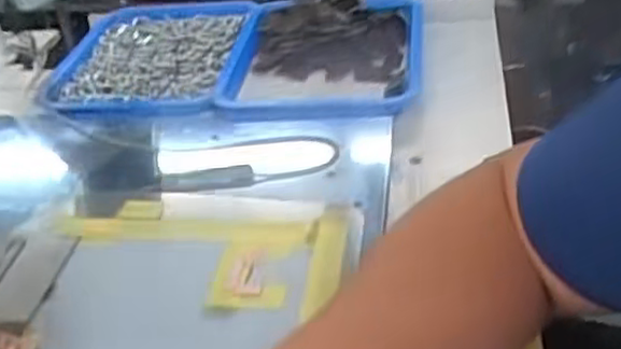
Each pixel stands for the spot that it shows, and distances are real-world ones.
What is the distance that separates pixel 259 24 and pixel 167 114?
207mm

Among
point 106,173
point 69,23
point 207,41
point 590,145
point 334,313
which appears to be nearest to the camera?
point 334,313

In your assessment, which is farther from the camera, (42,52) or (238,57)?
(42,52)

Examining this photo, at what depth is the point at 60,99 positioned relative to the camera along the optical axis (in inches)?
33.35

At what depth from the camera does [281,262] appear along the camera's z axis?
589mm

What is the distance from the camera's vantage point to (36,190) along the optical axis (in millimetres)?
744

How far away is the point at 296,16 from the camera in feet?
3.03

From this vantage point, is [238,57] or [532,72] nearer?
[238,57]

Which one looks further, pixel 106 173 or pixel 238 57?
pixel 238 57

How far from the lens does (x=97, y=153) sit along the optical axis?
76.3 centimetres

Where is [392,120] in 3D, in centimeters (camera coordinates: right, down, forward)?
(8.0, -5.3, 74.8)

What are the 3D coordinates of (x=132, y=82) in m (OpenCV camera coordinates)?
(-0.204, -0.106, 0.872)

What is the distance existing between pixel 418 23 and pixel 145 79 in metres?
0.32

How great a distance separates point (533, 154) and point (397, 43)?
465 mm

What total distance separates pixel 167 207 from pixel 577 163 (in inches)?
14.26

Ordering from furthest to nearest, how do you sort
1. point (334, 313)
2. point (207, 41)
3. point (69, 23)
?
point (69, 23), point (207, 41), point (334, 313)

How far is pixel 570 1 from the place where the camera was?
2.42m

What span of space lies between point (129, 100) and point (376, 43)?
0.947 ft

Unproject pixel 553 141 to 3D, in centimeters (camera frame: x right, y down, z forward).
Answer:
(13.8, -1.9, 43.5)

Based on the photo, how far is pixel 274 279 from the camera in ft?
1.89

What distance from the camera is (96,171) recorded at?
74.1 centimetres

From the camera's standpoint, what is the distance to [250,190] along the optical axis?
672mm

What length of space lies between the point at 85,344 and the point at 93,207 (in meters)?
0.15
